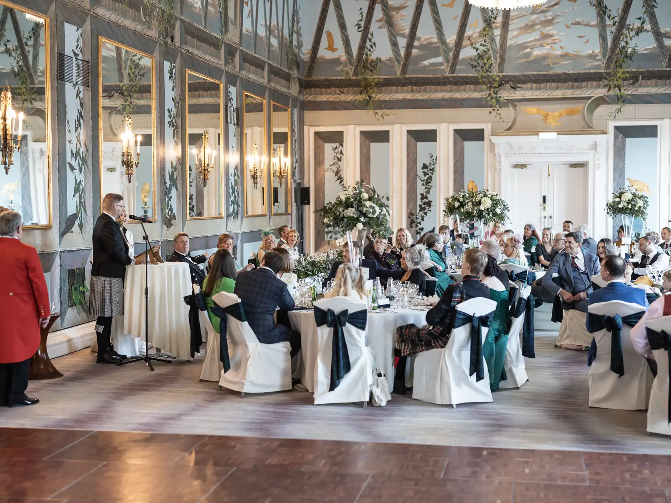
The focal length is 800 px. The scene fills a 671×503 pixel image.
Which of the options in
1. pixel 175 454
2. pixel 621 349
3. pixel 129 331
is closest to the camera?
pixel 175 454

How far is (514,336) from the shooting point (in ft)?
22.3

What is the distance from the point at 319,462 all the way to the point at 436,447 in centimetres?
79

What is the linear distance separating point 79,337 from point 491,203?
6875 mm

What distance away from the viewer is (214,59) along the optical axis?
12.0 m

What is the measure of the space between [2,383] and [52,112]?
10.5ft

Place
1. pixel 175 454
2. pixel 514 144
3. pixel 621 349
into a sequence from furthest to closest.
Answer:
pixel 514 144
pixel 621 349
pixel 175 454

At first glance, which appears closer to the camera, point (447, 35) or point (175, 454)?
point (175, 454)

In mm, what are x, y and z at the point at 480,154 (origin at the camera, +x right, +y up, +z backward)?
(2883, 1930, -15876)

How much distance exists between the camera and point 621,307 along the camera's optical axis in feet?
19.1

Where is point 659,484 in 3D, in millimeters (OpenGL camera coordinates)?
(1751, -1263, -4327)

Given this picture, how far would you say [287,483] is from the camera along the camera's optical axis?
4.34 meters

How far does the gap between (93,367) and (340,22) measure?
34.6 ft

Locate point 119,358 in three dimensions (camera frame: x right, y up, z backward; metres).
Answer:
(-2.12, -1.05, -7.79)

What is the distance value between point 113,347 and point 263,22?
7988 mm

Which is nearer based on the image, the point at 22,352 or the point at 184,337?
the point at 22,352

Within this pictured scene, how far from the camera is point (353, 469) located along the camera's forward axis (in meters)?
4.59

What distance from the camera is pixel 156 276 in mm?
7775

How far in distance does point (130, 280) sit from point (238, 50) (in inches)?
245

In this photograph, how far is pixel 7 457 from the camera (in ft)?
15.8

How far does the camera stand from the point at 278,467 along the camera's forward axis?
4.60m

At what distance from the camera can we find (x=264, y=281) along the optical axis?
6261 millimetres
